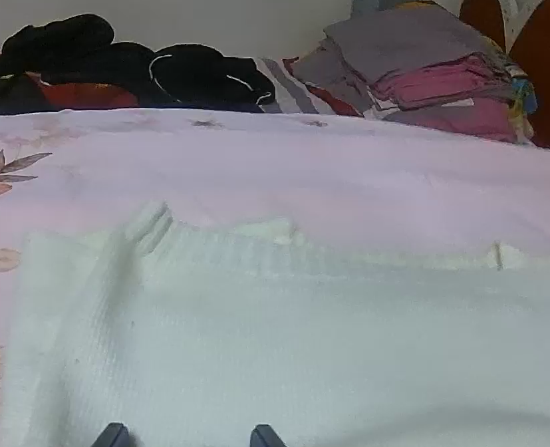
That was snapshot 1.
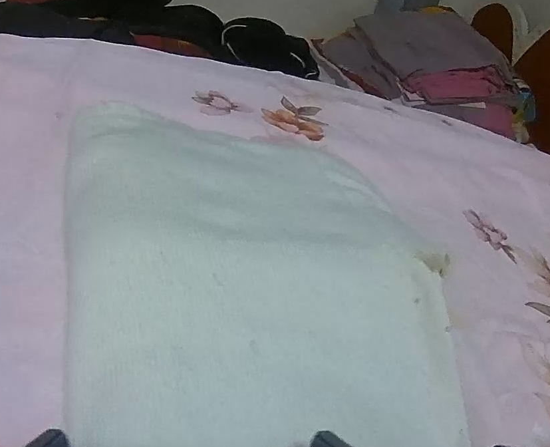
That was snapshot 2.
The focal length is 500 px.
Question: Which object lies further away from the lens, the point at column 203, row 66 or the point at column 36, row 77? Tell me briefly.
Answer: The farther one is the point at column 203, row 66.

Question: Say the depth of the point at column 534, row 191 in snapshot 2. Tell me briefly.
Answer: Roughly 21.8 inches from the viewpoint.

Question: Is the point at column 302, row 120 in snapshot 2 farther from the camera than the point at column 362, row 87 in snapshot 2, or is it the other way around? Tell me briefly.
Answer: Farther: the point at column 362, row 87 in snapshot 2

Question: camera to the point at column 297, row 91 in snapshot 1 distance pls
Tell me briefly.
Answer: About 57.6 inches from the camera.

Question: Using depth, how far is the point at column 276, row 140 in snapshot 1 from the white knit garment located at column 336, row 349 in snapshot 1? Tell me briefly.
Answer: That's roughly 8.7 inches.

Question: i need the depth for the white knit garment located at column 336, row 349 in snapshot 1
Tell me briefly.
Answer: About 8.3 inches from the camera.

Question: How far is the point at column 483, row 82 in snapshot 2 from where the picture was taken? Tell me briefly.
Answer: The camera is 59.3 inches from the point at column 483, row 82 in snapshot 2.

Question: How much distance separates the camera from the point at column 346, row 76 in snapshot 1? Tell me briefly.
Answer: I'd estimate 58.6 inches.

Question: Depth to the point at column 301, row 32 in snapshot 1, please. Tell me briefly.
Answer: Depth: 71.5 inches.

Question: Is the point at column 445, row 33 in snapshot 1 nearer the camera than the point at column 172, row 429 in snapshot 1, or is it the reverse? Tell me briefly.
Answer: The point at column 172, row 429 in snapshot 1, I think.

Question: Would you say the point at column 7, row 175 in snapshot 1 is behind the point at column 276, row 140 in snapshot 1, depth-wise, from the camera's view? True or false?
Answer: False

